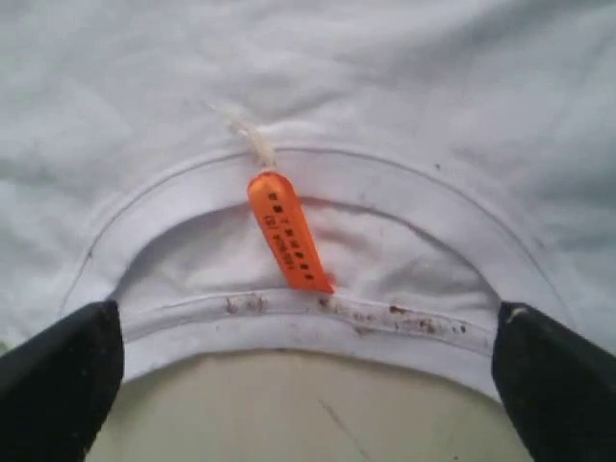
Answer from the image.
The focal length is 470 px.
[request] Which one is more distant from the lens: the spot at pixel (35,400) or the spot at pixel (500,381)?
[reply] That would be the spot at pixel (500,381).
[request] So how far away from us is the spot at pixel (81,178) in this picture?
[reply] Its depth is about 19.2 centimetres.
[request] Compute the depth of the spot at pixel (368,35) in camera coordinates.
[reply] Somewhere near 15.9 centimetres.
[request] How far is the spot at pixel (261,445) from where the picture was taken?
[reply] Estimated at 20.8 centimetres.
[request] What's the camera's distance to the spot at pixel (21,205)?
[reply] Roughly 20.0 centimetres from the viewpoint.
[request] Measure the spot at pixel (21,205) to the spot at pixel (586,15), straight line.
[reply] Best guess: 22.0 centimetres.
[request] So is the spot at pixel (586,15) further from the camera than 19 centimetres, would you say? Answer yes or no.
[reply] no
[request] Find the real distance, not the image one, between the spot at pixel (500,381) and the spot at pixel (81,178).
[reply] ~16.6 centimetres
